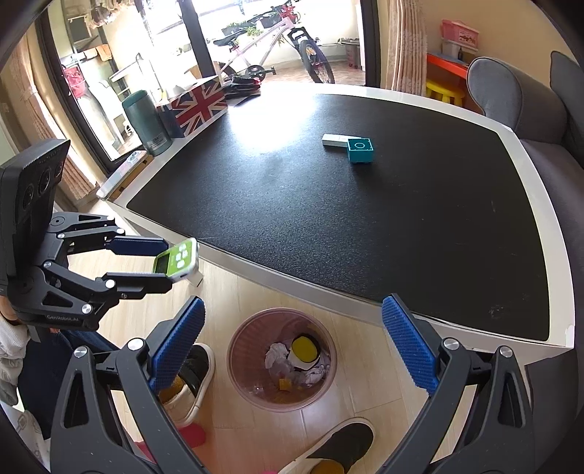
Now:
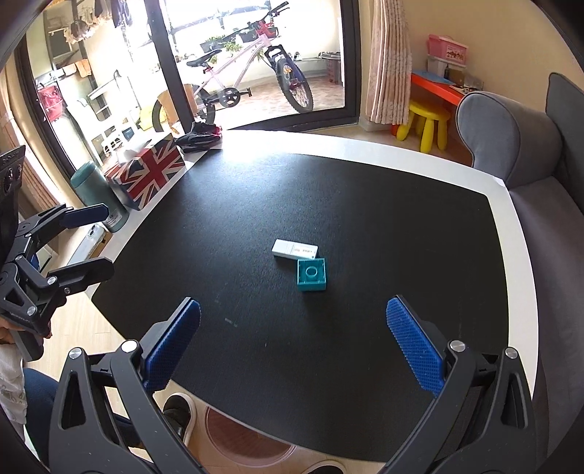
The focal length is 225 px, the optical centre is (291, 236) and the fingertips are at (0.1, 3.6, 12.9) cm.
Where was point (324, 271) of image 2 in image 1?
[370, 144]
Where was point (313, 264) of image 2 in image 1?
[360, 141]
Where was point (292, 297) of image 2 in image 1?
[343, 168]
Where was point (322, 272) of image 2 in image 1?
[369, 145]
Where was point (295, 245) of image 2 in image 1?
[341, 136]
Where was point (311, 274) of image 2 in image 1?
[360, 147]
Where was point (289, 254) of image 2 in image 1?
[337, 141]
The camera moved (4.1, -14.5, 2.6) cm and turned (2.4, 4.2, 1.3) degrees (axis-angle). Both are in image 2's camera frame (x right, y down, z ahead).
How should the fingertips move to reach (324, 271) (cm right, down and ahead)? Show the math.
Same point in image 1: (370, 144)
Lens distortion: too large to triangulate
Depth ≈ 24.6 cm
Right of the camera = (x - centre x) × depth / focal length = (324 - 291) × 24.6 / 225 = 3.6 cm
Down from the camera = (y - centre y) × depth / focal length = (271 - 236) × 24.6 / 225 = 3.8 cm
Offset = (right, down, depth) - fingertips = (3.6, 3.8, 24.6) - (0.1, 3.6, 12.9) = (3.5, 0.2, 11.7) cm
Between the fingers? no
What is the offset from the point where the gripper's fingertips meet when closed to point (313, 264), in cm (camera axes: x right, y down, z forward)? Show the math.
Same point in image 1: (360, 141)
Lens distortion: too large to triangulate
Depth ≈ 25.7 cm
Right of the camera = (x - centre x) × depth / focal length = (313 - 291) × 25.7 / 225 = 2.5 cm
Down from the camera = (y - centre y) × depth / focal length = (264 - 236) × 25.7 / 225 = 3.2 cm
Offset = (right, down, depth) - fingertips = (2.5, 3.2, 25.7) - (0.1, 3.6, 12.9) = (2.4, -0.4, 12.8) cm
Between the fingers? no
